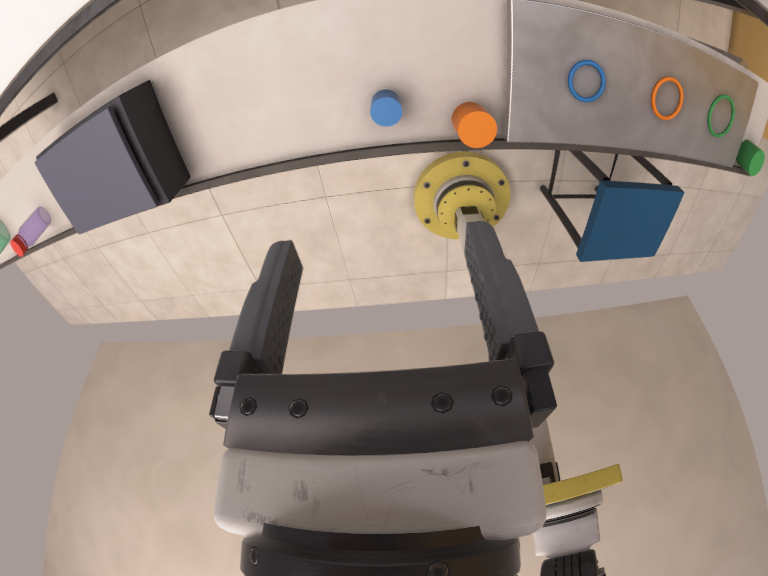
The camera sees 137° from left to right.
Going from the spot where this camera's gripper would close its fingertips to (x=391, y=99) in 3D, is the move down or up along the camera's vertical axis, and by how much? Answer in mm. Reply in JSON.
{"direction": "up", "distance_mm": 154}

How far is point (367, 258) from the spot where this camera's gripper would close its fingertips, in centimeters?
125.9

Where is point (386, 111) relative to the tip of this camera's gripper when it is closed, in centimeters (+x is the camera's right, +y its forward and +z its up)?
(0.4, 13.9, 14.6)

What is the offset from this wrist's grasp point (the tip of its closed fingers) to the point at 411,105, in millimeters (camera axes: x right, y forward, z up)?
(30, 165, 170)

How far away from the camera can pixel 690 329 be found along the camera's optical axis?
1448 millimetres

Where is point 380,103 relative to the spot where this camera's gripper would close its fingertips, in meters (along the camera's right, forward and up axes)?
(-0.002, 0.133, 0.152)

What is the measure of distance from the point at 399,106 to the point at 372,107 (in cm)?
2.5

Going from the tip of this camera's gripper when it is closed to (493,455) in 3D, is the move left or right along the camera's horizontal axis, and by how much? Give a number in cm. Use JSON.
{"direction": "right", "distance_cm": 2.3}

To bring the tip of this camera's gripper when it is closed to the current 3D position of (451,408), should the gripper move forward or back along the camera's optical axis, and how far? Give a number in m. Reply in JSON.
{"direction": "back", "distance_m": 0.066}

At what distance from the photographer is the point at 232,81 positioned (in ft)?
0.857

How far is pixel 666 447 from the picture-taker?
3.470 feet

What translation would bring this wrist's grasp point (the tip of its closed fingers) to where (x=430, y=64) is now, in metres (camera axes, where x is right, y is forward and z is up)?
(0.047, 0.131, 0.201)

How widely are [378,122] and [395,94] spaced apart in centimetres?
3.8

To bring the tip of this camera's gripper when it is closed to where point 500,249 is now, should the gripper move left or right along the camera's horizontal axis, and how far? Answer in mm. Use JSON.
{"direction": "right", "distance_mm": 43}

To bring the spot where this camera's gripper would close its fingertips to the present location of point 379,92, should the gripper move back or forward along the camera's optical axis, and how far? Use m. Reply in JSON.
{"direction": "forward", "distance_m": 0.147}

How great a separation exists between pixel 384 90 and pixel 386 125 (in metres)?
0.041

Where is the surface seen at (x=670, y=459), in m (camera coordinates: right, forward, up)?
(1.464, 1.009, -0.877)

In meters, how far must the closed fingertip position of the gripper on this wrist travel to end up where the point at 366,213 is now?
1.111

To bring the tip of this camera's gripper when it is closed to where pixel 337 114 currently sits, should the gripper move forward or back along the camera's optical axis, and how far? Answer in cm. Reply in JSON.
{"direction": "forward", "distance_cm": 17.1}

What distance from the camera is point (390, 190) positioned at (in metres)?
1.130
